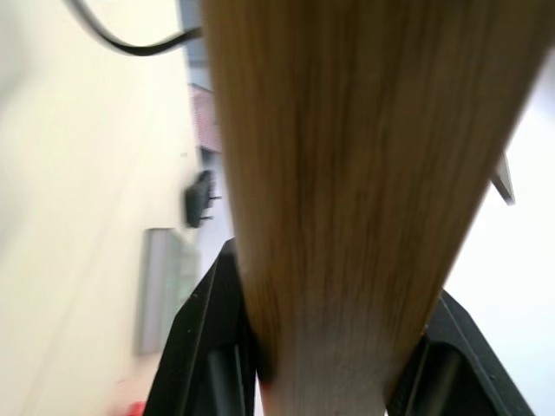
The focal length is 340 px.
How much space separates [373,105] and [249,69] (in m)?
0.014

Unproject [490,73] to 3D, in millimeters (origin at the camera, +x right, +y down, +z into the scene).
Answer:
(23, -14, 36)

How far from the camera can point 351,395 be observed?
0.068m

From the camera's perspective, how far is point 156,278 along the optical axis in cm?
43.5

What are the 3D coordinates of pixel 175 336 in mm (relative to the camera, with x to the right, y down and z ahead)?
(-17, 23, 61)

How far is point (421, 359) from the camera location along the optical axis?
0.060 metres

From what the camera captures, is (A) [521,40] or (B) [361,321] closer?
(A) [521,40]

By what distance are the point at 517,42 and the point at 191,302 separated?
63mm

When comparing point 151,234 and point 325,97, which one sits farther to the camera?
point 151,234

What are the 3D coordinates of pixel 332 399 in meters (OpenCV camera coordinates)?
(0.012, 0.039, 0.069)

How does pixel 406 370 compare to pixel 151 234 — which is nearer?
pixel 406 370

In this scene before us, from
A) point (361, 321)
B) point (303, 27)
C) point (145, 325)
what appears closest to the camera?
point (303, 27)

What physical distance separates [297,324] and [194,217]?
599mm

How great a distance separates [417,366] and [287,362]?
23 millimetres

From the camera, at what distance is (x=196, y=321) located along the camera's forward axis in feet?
0.203

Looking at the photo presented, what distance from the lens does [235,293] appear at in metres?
0.066

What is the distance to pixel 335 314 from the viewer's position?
5.4 cm

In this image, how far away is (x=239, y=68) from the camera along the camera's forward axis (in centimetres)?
3.7

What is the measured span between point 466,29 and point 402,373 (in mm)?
57

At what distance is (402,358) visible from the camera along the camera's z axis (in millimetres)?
61

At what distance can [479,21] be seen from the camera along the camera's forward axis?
0.107ft

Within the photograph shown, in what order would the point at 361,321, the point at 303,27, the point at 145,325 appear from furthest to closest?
the point at 145,325, the point at 361,321, the point at 303,27

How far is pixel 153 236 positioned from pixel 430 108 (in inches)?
17.40
